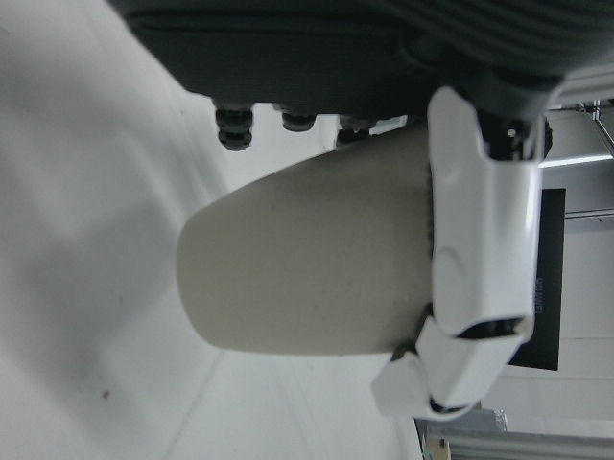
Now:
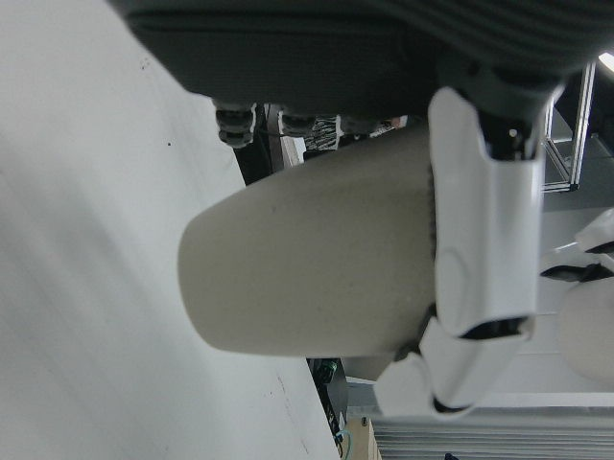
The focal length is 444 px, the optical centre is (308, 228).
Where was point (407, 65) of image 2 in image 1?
on the gripper
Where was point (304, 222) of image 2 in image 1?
moved
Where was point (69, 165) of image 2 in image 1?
hidden
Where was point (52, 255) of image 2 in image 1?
hidden
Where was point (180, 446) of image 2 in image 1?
out of view
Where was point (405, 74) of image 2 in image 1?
on the gripper
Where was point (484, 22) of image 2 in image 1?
on the gripper
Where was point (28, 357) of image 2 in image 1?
[282, 405]
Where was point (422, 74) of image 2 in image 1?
on the gripper
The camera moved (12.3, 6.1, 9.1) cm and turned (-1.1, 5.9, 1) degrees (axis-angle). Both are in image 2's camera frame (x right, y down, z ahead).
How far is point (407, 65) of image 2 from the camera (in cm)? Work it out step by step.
In image 1: it moves with the camera, so can't triangulate
Estimated depth ≈ 8.3 cm
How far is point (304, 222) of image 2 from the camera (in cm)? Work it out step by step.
In image 1: it moved, so can't triangulate
Estimated depth ≈ 11.6 cm
